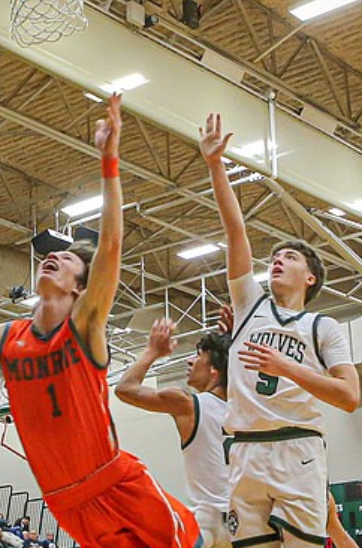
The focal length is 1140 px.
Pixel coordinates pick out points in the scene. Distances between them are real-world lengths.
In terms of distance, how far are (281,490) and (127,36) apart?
885 centimetres

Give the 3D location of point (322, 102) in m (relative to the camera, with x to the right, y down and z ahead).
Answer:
(2.37, -2.87, 19.38)

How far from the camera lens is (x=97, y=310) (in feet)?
14.3

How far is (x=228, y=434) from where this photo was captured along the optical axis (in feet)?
19.3

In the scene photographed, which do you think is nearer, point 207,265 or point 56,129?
point 56,129

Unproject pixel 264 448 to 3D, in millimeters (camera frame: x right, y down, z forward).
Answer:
(370, 777, 5074)

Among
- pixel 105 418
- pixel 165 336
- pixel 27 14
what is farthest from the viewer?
pixel 27 14

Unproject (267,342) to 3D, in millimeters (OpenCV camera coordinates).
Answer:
(399, 317, 5312)

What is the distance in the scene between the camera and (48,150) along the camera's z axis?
2115cm

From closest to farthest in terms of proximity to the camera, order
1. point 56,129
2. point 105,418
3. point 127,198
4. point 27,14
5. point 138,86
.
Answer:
point 105,418, point 27,14, point 138,86, point 56,129, point 127,198

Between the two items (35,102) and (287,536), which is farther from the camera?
(35,102)

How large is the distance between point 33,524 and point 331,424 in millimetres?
9936

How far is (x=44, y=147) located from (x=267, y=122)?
283 inches

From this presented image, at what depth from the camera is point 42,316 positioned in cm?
453

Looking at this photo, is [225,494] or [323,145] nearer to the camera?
[225,494]

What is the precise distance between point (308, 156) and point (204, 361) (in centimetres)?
972

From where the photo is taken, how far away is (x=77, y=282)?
468cm

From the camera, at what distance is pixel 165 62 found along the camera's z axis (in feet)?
44.0

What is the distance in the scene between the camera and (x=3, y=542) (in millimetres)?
24484

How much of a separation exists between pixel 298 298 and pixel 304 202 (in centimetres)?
1749

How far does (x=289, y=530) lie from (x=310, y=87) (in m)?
14.8

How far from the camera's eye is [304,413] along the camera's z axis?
5.16 metres

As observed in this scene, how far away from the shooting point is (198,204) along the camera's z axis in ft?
75.4
